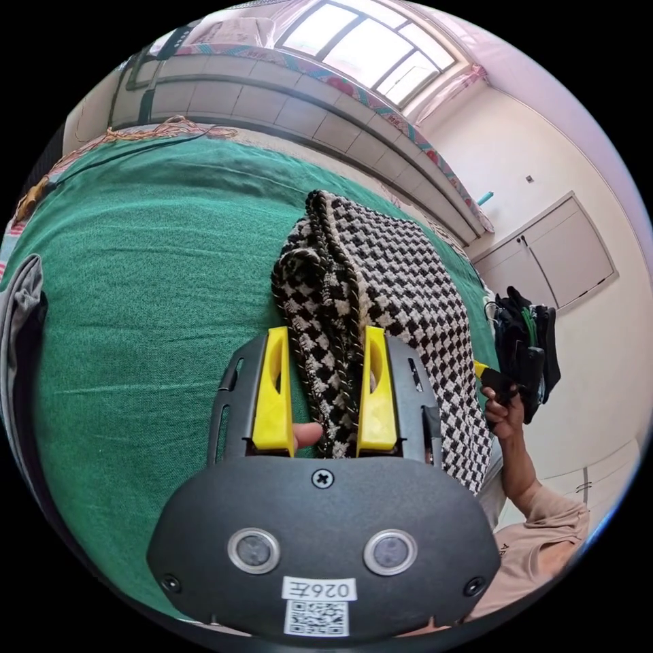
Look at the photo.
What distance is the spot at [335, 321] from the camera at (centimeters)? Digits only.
22.0
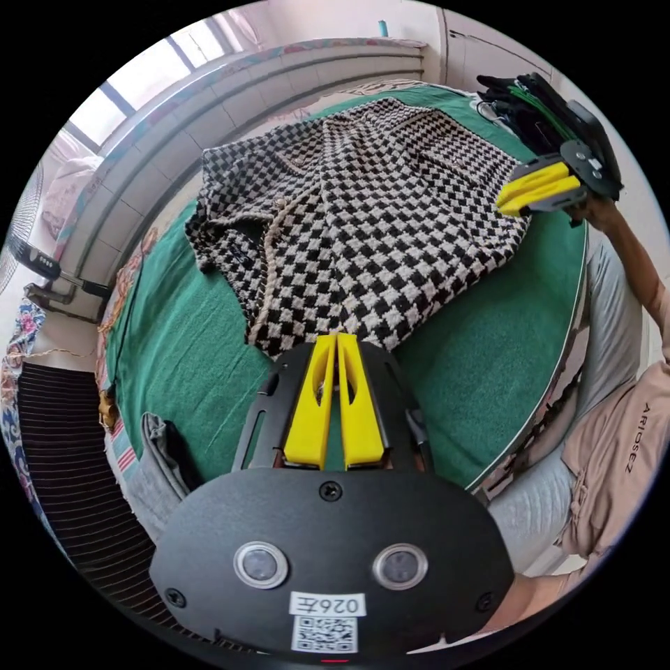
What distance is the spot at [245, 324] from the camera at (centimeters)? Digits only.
30.7
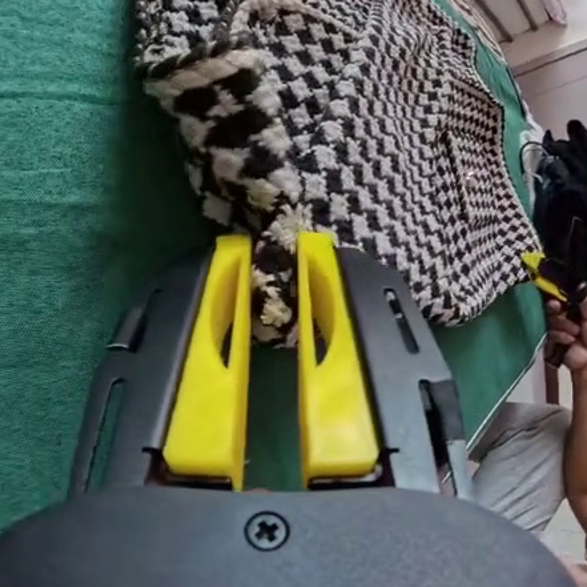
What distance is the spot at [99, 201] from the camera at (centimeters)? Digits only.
18.8
